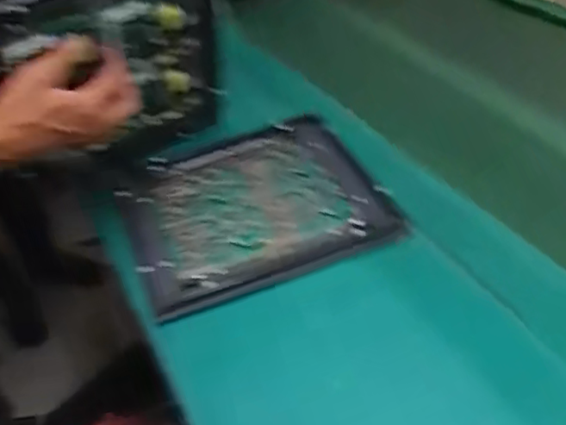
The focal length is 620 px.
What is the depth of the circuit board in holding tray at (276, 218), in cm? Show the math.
Opposite edges: (142, 280), (388, 196)
True size ≈ 27.6 cm
Apparent size = √((388 - 142)² + (280 - 196)²) = 260 px
Distance = focal length · true size / apparent size = 620 · 27.6 / 260 = 65.8 cm
